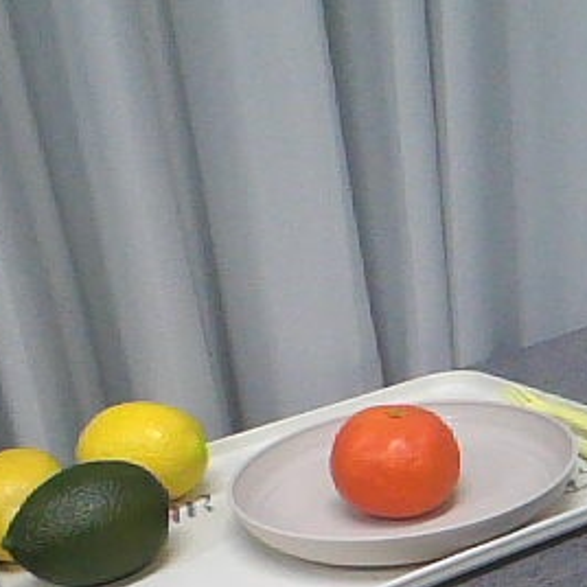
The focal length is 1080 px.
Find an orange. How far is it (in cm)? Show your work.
Location: (393, 463)
Endpoints: (329, 462), (458, 462)
Size in pixels = 458 - 329 = 129 px
Real size ~ 6.9 cm
Distance = focal length * real size / size in pixels = 1080 * 6.9 / 129 = 57.8 cm
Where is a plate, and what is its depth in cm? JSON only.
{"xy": [520, 452], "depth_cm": 63.9}
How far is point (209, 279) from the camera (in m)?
0.760
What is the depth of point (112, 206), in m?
0.697
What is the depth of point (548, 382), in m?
0.781
